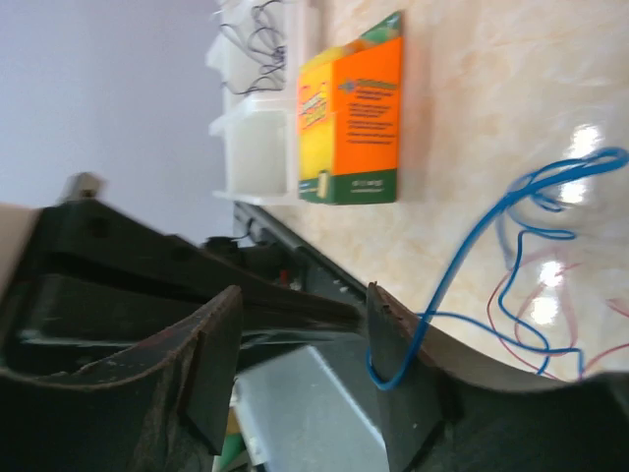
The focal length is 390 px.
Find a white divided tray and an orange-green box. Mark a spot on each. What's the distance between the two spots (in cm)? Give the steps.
White divided tray: at (257, 125), depth ≈ 56.7 cm
Orange-green box: at (348, 113), depth ≈ 30.7 cm
Offset in the image plane ≈ 13.1 cm
Depth offset = 56.7 - 30.7 = 26.0 cm
Straight-line distance = sqrt(offset in the image plane^2 + depth offset^2) = sqrt(13.1^2 + 26.0^2) = 29.1 cm
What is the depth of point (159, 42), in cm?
72.0
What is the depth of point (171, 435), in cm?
7.3
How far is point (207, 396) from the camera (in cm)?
9.9
